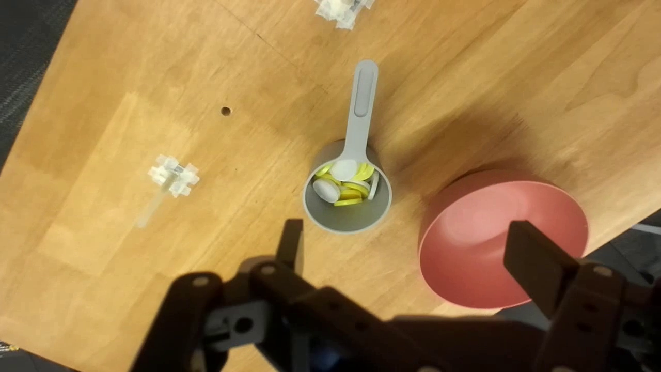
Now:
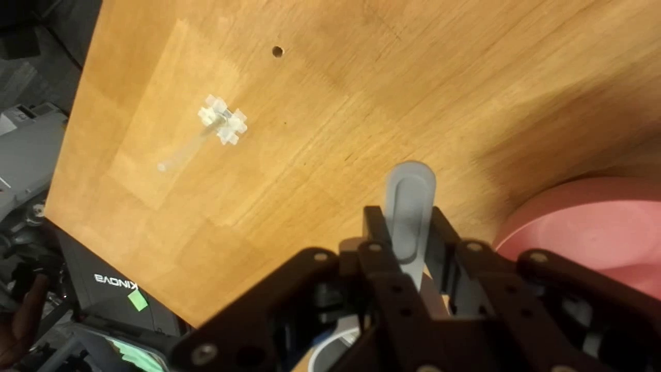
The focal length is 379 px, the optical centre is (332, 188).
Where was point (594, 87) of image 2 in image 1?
[462, 113]
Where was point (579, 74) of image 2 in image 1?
[451, 106]
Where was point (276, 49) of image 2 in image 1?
[224, 109]
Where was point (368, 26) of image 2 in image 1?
[302, 86]
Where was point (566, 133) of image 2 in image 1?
[450, 145]
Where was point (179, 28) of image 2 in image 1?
[128, 99]
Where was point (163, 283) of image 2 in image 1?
[105, 356]
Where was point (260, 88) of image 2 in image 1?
[211, 142]
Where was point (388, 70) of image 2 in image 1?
[320, 116]
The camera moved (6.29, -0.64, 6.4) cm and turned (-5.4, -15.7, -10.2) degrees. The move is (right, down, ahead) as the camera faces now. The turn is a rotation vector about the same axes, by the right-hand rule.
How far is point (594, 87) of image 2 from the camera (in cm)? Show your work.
Same point in image 1: (462, 113)
Lens distortion: small
Without the rotation = (462, 113) rotated by (5.4, 15.7, 10.2) degrees = (616, 99)
Shift in x = 616 − 594 = 22 px
Pixels from centre = 616 − 332 = 284 px
Depth = (focal length × move right − pixels from centre × move ahead) ÷ shift = (379 × 6.29 − 284 × 6.4) ÷ 22 = (2383.91 − 1817.6) ÷ 22 = 566.31 ÷ 22 = 25.7 cm
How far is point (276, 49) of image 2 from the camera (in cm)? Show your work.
Same point in image 1: (224, 109)
Lens distortion: small
Without the rotation = (224, 109) rotated by (5.4, 15.7, 10.2) degrees = (347, 65)
Shift in x = 347 − 276 = 71 px
Pixels from centre = 347 − 332 = 15 px
Depth = (focal length × move right − pixels from centre × move ahead) ÷ shift = (379 × 6.29 − 15 × 6.4) ÷ 71 = (2383.91 − 96) ÷ 71 = 2287.91 ÷ 71 = 32.2 cm
